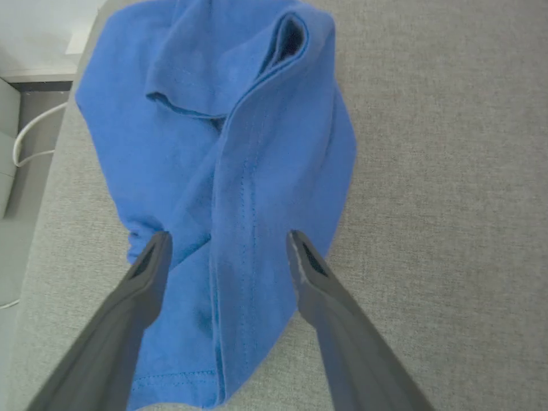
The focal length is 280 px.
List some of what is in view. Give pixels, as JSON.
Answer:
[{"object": "garment", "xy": [219, 142]}]

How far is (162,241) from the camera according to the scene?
0.291 ft

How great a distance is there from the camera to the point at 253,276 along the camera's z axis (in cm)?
13.5

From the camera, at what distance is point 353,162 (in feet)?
0.561

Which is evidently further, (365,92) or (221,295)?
(365,92)

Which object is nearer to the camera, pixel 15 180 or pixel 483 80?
pixel 483 80

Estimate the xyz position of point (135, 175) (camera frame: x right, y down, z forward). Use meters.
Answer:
(-0.081, -0.017, 0.157)

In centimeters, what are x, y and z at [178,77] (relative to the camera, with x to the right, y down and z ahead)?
(-5.3, -7.2, 15.1)

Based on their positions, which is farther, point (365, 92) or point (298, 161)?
point (365, 92)

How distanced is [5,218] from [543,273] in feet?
3.107

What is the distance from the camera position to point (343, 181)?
167 mm

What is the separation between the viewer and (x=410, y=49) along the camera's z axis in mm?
210

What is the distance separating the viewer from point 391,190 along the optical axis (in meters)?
0.180

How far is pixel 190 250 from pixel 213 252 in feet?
0.070

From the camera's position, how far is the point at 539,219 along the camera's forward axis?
16.9 cm

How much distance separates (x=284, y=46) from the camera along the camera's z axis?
13.8cm

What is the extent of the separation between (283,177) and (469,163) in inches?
4.70

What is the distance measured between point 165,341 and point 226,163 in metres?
0.101
